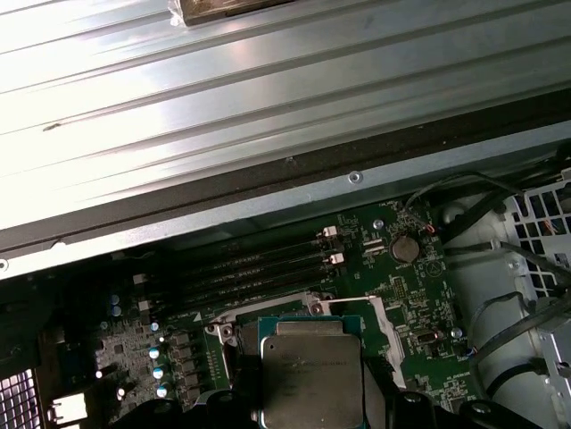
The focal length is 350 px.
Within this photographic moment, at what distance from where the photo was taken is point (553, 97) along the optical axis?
0.132 metres

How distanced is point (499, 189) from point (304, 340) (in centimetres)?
22.3

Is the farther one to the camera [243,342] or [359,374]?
[243,342]

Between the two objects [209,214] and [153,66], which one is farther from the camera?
[153,66]

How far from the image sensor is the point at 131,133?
31.5 centimetres

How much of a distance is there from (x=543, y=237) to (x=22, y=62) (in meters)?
0.465

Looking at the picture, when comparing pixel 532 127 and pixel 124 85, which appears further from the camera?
pixel 124 85

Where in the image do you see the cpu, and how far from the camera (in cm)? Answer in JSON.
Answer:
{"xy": [312, 376], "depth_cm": 14.2}

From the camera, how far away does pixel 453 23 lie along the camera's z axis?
316mm

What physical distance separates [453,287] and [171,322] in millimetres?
220

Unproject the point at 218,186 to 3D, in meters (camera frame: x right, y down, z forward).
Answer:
(-0.025, -0.012, 0.132)

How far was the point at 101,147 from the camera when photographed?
31.5cm

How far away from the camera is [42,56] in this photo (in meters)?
0.326

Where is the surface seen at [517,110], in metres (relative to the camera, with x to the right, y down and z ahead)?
(0.087, -0.041, 0.132)

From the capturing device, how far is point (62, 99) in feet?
1.050

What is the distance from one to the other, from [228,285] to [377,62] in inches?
9.20

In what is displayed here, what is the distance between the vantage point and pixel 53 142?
31.7 cm

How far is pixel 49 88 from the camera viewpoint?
12.67 inches
